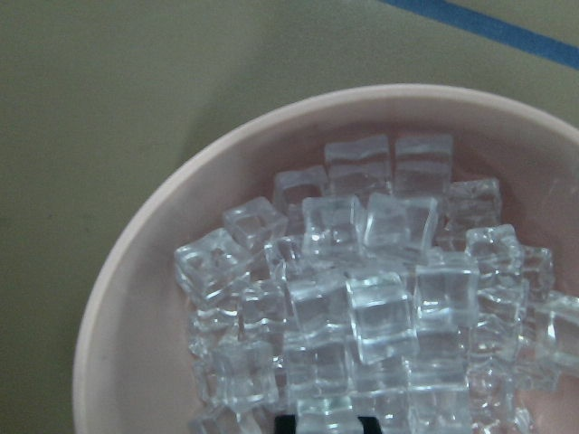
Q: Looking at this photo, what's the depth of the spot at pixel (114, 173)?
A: about 0.219 m
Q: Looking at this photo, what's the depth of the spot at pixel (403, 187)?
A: about 0.158 m
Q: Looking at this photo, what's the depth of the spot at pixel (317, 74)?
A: about 0.212 m
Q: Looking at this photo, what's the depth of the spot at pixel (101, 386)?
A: about 0.138 m
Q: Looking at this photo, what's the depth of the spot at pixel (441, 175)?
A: about 0.158 m
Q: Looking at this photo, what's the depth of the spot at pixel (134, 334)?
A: about 0.154 m
